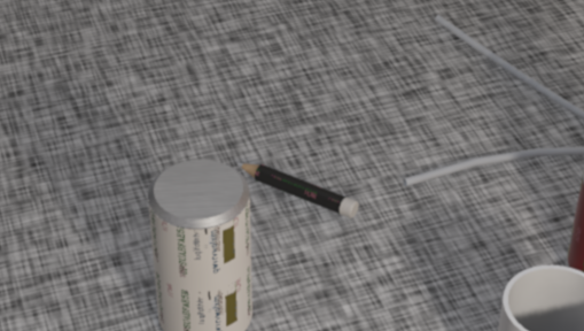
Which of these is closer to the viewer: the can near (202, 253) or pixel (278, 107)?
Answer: the can near (202, 253)
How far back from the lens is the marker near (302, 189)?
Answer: around 40.0 inches
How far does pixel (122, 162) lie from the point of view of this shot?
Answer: around 41.7 inches
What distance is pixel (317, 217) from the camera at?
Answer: around 39.8 inches
